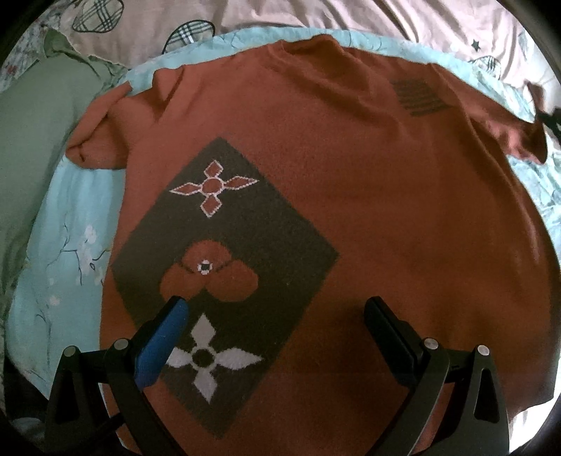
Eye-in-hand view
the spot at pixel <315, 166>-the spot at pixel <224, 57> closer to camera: the spot at pixel <315, 166>
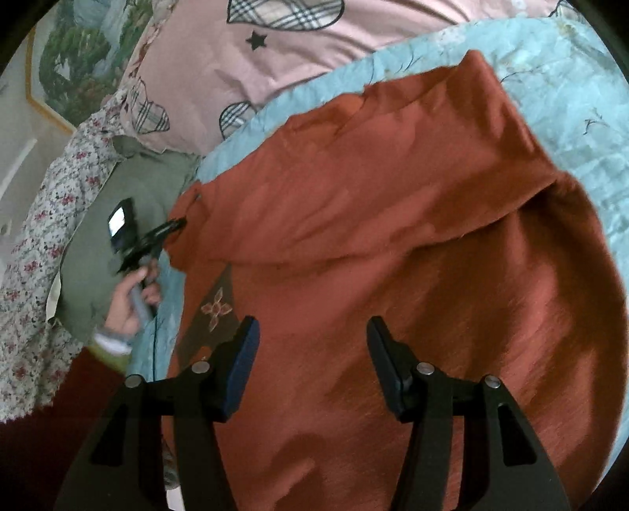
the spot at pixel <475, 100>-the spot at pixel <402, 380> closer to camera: the spot at pixel <402, 380>
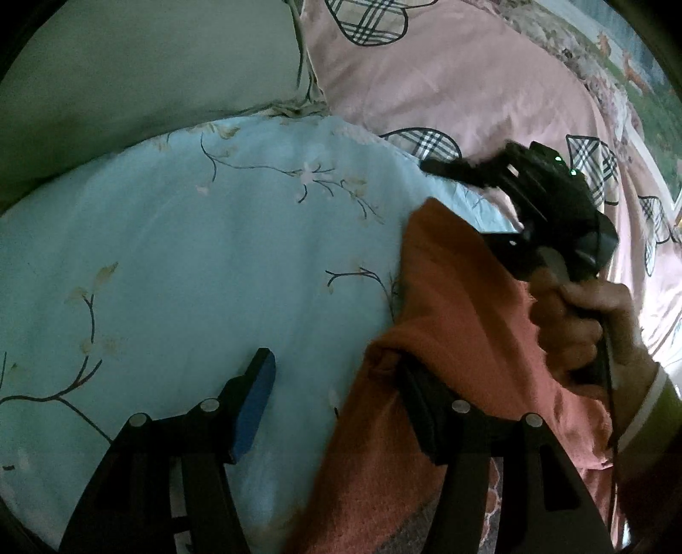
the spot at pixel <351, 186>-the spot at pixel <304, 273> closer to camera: the spot at pixel <304, 273>
